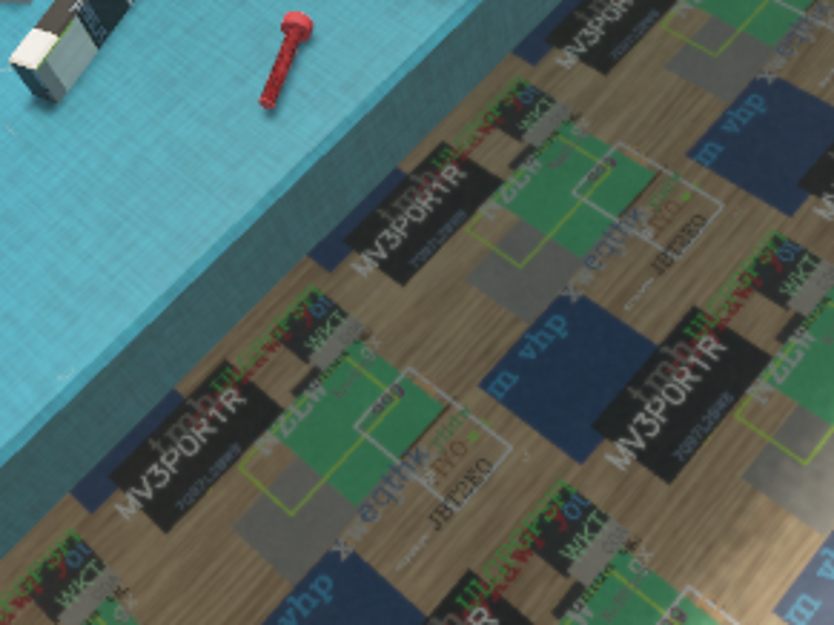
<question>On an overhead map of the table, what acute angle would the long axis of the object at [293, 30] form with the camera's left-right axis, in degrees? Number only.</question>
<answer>75</answer>
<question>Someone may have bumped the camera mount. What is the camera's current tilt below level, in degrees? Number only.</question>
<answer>61</answer>
